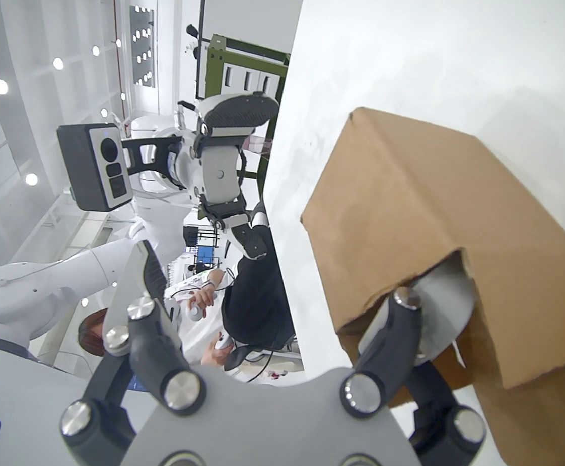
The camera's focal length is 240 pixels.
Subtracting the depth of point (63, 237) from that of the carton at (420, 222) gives -4709 millimeters.
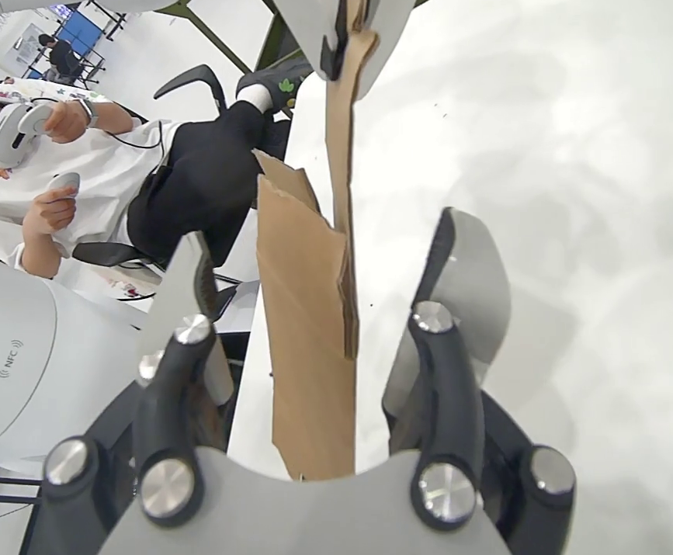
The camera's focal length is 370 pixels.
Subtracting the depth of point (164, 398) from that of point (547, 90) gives 238 millimeters.
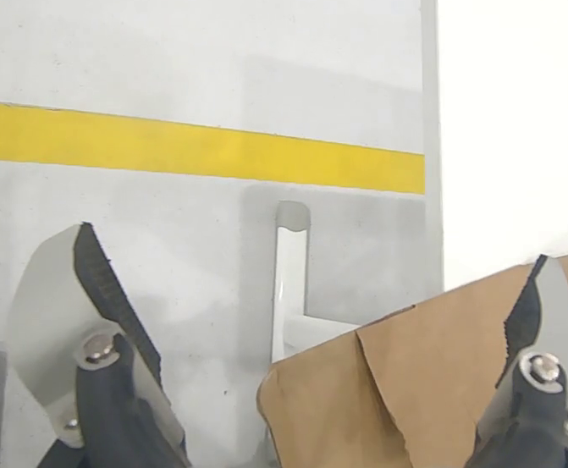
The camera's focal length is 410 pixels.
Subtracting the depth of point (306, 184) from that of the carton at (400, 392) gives -682 millimeters.
